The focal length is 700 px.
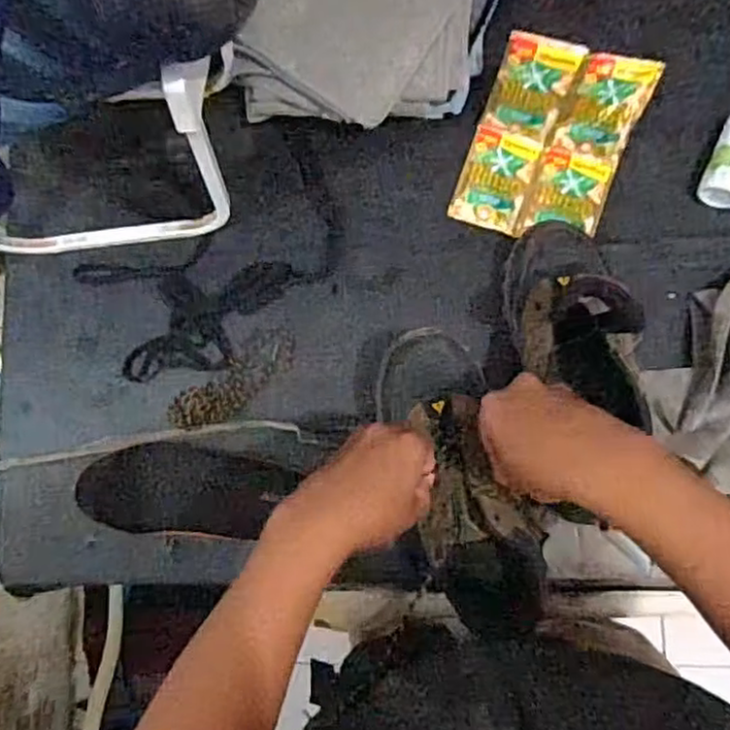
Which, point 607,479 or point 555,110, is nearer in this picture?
point 607,479

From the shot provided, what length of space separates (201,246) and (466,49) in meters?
0.334

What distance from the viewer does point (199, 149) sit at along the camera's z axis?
588 millimetres

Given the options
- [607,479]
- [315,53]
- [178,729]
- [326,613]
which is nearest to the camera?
[178,729]

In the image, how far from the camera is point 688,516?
419 millimetres

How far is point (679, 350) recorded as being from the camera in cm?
69.7

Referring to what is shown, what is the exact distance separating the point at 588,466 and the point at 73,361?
0.547 m

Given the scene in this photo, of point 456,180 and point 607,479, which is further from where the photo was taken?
point 456,180

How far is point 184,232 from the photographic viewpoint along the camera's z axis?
2.443ft

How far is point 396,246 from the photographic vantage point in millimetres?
740

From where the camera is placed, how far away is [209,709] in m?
0.404

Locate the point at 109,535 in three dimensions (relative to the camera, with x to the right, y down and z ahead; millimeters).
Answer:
(-270, 180, 721)

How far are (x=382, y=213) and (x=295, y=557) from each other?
16.18 inches

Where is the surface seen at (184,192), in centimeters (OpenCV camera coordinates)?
(-19.5, -18.6, 75.6)

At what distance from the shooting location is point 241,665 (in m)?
0.418

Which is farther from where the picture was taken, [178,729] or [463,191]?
[463,191]

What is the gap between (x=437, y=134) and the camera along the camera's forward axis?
75.3 centimetres

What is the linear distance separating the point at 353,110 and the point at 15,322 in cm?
43.4

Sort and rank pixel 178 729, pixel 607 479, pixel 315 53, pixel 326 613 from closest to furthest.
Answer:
1. pixel 178 729
2. pixel 607 479
3. pixel 315 53
4. pixel 326 613

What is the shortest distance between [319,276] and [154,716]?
0.457 m

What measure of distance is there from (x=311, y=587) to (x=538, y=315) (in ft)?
1.088

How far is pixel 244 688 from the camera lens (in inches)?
16.25

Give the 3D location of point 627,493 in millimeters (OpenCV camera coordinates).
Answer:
(161, 80, 438)
